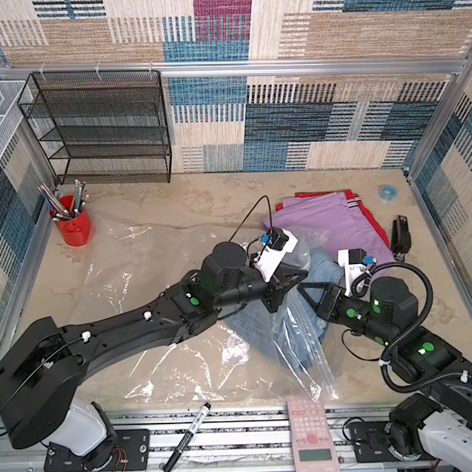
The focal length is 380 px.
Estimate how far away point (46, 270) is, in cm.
102.8
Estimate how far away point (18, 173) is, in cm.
107.2
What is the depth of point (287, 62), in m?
0.973
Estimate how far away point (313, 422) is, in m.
0.765
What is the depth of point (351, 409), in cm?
82.5
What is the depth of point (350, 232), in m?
1.014
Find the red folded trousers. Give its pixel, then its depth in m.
(351, 197), 1.105 m
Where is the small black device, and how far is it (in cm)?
(400, 244), 100.1 cm
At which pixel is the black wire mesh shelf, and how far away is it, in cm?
(99, 126), 111.8 cm
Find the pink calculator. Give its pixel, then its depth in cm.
(314, 449), 74.1 cm
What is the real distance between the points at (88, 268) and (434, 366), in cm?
78.8
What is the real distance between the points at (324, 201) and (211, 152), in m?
0.381
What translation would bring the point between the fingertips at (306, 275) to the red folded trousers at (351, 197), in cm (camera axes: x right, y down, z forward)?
21.8, -16.6, 37.6
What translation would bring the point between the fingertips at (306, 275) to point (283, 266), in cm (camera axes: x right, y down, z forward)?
-5.1, -2.1, -3.1
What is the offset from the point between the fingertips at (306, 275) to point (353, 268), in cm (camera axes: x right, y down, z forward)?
8.5, -1.4, -1.1
